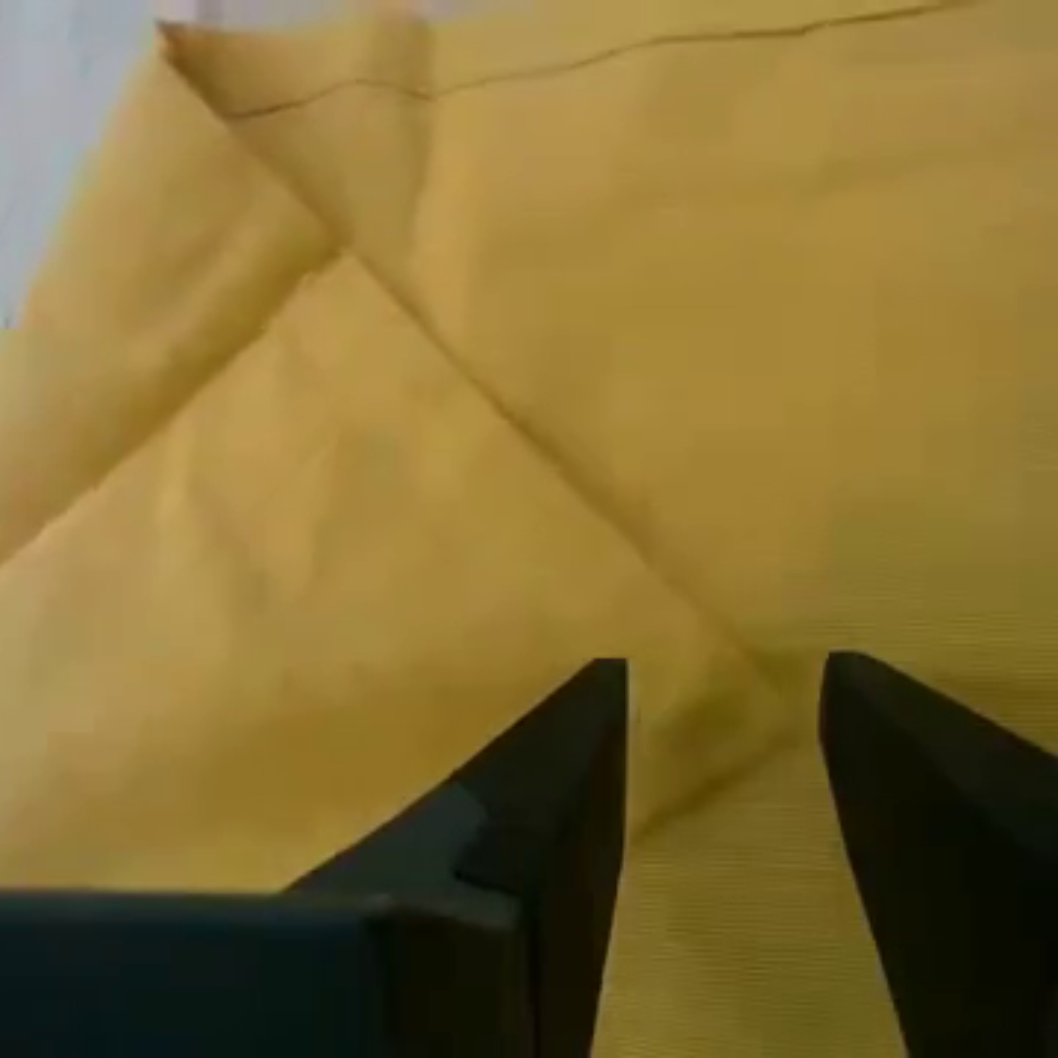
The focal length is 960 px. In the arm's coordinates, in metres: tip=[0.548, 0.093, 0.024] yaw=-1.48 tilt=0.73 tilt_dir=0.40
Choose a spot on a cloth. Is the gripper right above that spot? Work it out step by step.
Cloth: pixel (709, 339)
Going straight down, the gripper lands at: (756, 721)
Gap right in the image ≈ -0.005 m
Gap up in the image ≈ 0.056 m
Image right, in the arm's axes = (cos(yaw), sin(yaw)) = (cos(-1.48), sin(-1.48)) = (0.091, -0.996)
Image up, in the arm's axes = (-sin(yaw), cos(yaw)) = (0.996, 0.091)
Move = gap right * image right + gap up * image up = -0.005 * (0.091, -0.996) + 0.056 * (0.996, 0.091) = (0.055, 0.010) m
Goal = tip + move = (0.548, 0.093) + (0.055, 0.010) = (0.603, 0.103) m
Distance to move = sqrt(0.055^2 + 0.010^2) = 0.056 m
Lined up (within 0.02 m)? 0.056 >= 0.02, so no
